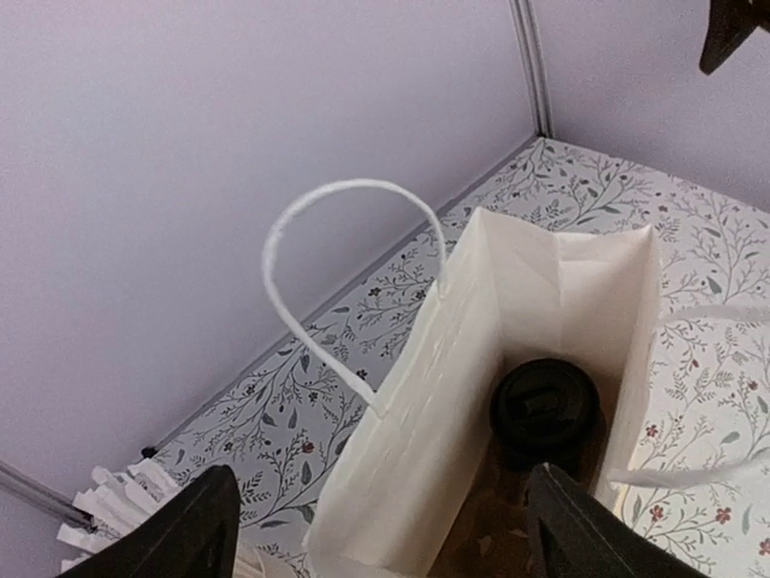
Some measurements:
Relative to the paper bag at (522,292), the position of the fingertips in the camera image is lower.
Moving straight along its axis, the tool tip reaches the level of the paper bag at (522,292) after 182 mm.
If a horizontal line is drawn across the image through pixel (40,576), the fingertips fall above it.
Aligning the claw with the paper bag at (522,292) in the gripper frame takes 97 mm to the right and 36 mm down.
